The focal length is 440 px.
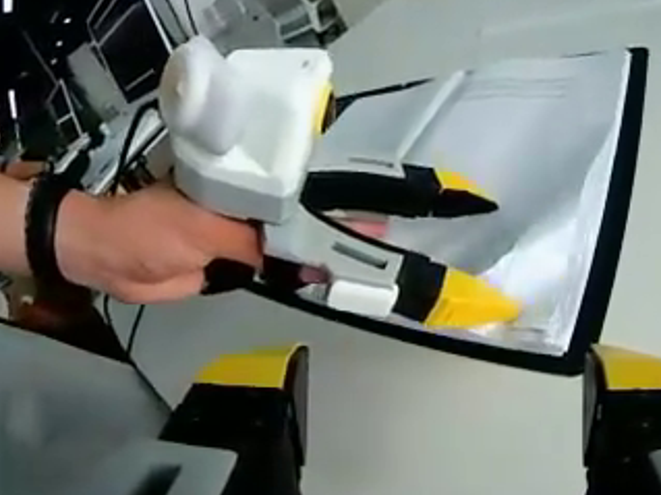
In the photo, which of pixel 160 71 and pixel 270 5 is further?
pixel 270 5

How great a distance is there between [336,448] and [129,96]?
2.854 ft

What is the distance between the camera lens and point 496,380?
0.207 meters

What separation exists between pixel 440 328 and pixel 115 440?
1.079 feet

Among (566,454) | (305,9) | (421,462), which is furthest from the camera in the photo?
(305,9)

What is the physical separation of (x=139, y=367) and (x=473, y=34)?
0.592 metres

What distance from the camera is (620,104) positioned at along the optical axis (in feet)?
0.877

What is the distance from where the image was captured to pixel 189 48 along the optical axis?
15.6 cm

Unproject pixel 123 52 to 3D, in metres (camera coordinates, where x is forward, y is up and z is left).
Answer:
(0.738, 0.349, 0.432)

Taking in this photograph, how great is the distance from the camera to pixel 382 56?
66.0 cm

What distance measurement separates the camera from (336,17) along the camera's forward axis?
3.181m

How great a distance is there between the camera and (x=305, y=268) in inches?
8.21

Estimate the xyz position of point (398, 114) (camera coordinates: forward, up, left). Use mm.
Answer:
(452, 142, -72)

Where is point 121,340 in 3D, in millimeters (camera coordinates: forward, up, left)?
(489, -122, 260)

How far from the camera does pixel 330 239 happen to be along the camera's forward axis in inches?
8.26

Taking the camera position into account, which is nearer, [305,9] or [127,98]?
[127,98]

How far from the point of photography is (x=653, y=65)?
0.904ft

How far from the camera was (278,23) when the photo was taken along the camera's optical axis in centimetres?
331.0

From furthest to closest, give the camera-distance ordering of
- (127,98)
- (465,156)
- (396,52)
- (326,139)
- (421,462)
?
(127,98), (396,52), (326,139), (465,156), (421,462)

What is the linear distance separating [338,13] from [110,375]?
337.5 centimetres

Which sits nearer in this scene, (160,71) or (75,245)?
(75,245)

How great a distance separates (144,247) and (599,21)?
48.9cm

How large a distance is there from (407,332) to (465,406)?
0.215ft
